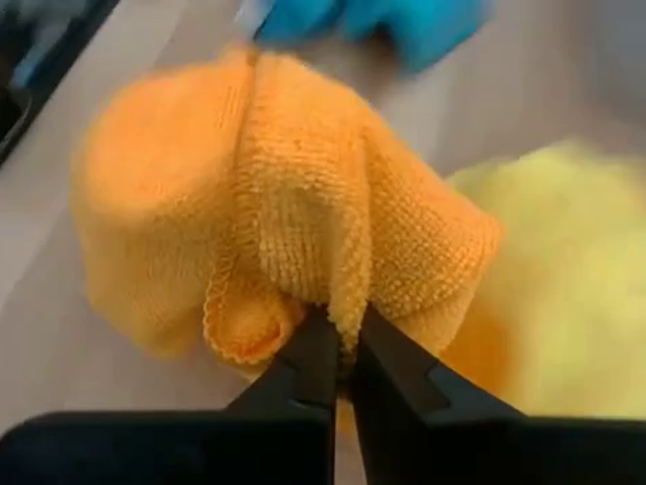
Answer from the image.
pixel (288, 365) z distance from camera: 2.8 in
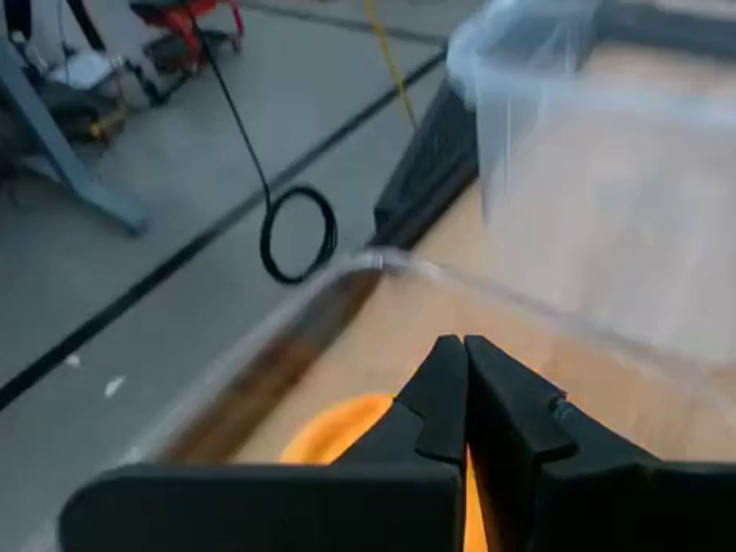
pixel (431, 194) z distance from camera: 14.0 in
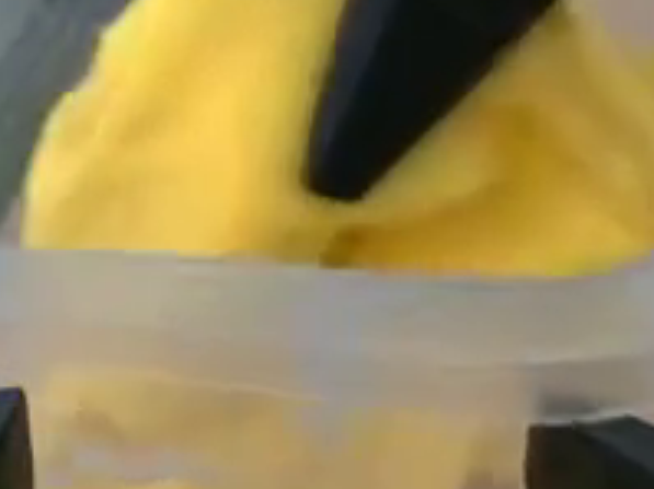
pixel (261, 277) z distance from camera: 4.9 in
